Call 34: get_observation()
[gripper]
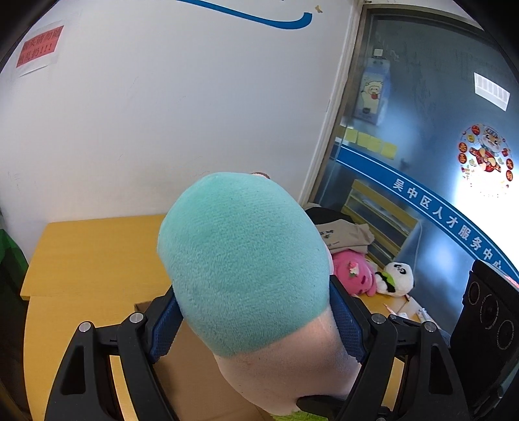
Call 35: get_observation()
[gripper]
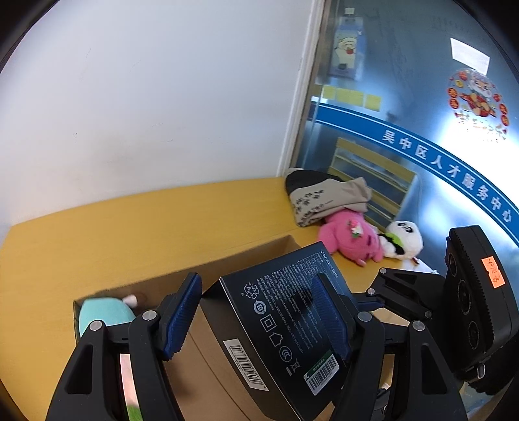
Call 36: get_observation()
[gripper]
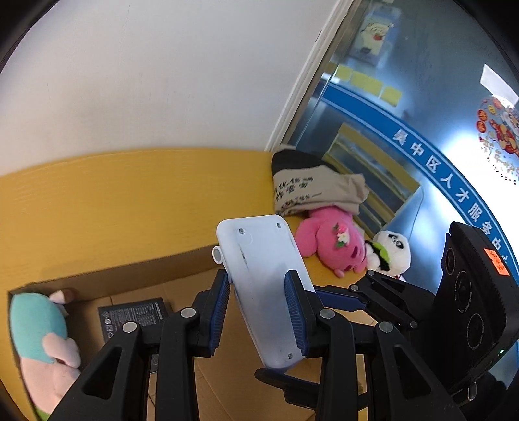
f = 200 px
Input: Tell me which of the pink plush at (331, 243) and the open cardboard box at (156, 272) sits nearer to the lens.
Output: the open cardboard box
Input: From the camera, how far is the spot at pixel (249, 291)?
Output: 11.4 cm
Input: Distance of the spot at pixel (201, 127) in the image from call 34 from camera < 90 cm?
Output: yep
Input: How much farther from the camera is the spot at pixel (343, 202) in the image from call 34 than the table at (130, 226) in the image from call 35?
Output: 58.1 cm
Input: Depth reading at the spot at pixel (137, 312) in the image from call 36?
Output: 21.2 cm
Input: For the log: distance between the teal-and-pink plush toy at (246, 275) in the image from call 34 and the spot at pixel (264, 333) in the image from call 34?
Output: 3.0 cm
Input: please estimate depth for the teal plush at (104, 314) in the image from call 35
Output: 18.3 cm
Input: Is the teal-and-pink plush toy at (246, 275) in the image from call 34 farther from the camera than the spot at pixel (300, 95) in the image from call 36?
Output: nope
